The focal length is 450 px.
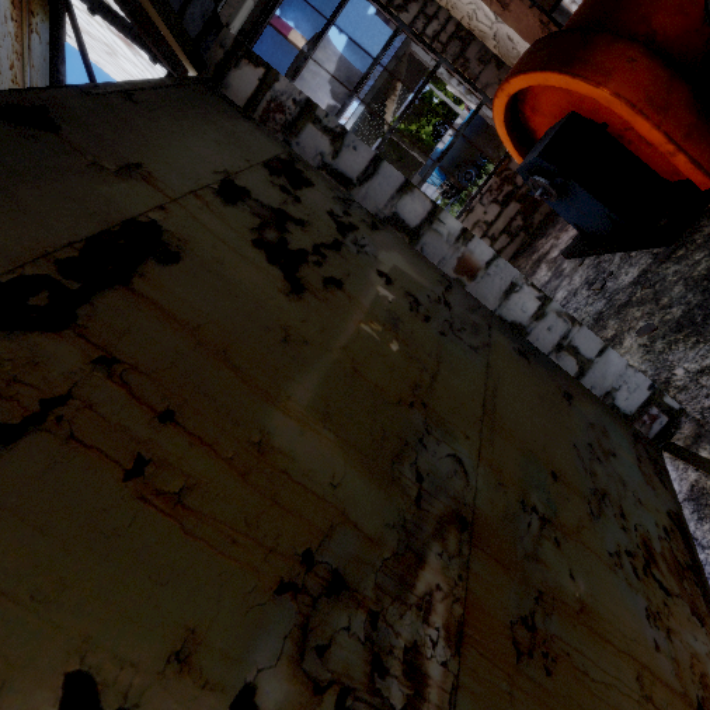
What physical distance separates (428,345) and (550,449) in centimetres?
81

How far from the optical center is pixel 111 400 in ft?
3.73

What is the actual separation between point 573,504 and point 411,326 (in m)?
1.12

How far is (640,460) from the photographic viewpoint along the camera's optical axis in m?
2.84

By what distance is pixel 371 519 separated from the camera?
4.49 feet

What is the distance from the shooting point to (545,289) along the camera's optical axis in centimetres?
689

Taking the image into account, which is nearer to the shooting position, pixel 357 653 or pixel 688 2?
pixel 357 653

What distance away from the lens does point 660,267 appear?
186 inches

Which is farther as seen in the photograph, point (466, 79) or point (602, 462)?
point (466, 79)

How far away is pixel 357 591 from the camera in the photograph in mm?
1190

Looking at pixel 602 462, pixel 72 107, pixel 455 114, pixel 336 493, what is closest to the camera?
pixel 336 493

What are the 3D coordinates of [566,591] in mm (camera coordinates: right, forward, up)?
(788, 1675, -890)

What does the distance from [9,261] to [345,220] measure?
5.68 feet

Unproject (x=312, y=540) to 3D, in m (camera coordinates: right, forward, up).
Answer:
(-0.12, 1.21, -0.51)

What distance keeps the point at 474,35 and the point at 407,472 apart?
31.5 ft

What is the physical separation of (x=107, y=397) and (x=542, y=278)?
723 cm

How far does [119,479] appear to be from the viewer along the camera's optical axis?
103 centimetres

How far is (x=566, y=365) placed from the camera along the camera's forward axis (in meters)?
3.08

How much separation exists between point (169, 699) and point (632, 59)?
19.0 feet

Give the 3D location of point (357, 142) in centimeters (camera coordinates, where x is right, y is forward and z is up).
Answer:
(1, 283, 130)

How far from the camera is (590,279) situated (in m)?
5.87

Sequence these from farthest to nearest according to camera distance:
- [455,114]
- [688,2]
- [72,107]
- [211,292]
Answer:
[455,114] → [688,2] → [72,107] → [211,292]

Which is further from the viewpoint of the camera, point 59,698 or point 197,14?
point 197,14
